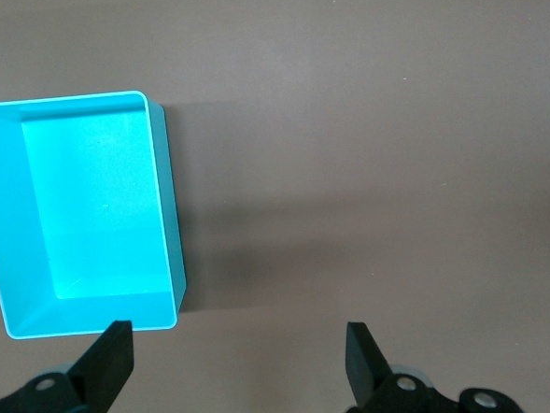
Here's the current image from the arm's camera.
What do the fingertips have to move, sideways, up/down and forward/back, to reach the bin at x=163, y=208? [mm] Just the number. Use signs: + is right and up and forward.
-124, +13, +320
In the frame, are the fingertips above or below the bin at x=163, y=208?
below
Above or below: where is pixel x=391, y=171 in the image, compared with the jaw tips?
above
